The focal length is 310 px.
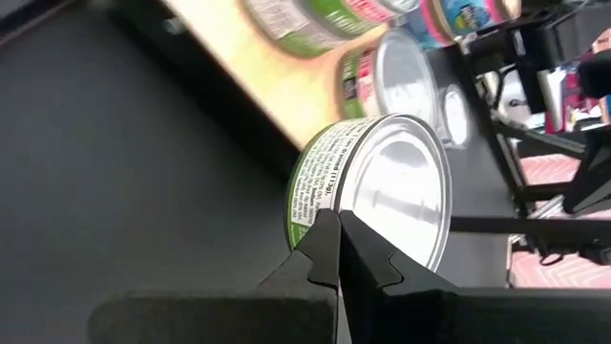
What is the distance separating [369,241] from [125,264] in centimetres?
12.9

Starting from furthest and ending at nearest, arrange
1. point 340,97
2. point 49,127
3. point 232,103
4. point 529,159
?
1. point 529,159
2. point 340,97
3. point 232,103
4. point 49,127

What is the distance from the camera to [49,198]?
0.433 ft

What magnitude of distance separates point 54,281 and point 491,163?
2.216 ft

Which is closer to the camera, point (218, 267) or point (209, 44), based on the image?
point (209, 44)

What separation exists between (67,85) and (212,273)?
12.0 centimetres

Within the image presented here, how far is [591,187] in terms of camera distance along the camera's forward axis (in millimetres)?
248

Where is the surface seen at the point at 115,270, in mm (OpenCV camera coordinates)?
(-92, 46, 147)

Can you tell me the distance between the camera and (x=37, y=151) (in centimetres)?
13.1

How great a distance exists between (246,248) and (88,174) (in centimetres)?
9.7

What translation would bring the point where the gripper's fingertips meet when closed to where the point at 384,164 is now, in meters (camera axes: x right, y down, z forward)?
(0.025, -0.024, 0.034)

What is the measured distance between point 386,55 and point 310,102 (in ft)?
0.191

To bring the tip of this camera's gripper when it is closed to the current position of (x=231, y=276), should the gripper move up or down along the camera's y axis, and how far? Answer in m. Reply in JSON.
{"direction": "down", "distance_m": 0.043}

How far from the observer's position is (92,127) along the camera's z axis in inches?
5.75

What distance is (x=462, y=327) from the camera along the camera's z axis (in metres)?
0.035

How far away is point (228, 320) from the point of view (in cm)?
3.5

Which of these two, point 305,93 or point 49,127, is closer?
point 49,127

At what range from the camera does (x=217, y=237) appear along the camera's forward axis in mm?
186

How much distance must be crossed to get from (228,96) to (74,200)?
0.087m

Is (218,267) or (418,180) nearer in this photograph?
(418,180)

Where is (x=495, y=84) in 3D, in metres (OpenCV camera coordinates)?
(0.357, -0.173, 0.584)

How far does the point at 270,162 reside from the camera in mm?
209

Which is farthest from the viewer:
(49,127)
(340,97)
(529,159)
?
(529,159)

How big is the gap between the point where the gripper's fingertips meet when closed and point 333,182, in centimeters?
1.9

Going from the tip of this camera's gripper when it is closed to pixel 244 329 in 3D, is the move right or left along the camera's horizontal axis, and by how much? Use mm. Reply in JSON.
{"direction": "left", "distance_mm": 17}

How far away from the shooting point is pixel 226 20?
153 mm

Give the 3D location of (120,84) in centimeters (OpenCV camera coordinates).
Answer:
(-9.6, -4.6, 15.7)
